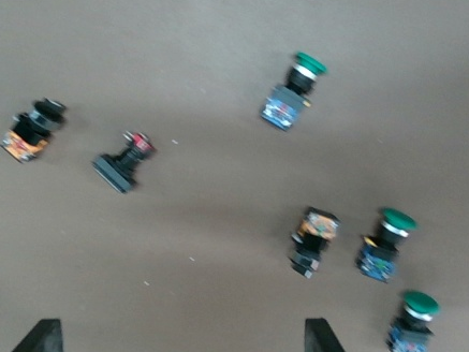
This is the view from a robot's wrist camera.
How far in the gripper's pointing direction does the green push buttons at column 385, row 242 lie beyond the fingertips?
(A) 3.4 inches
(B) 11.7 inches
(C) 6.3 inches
B
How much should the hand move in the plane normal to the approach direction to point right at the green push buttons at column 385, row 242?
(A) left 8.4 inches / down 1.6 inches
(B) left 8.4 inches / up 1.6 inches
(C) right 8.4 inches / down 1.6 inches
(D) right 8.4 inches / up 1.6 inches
C
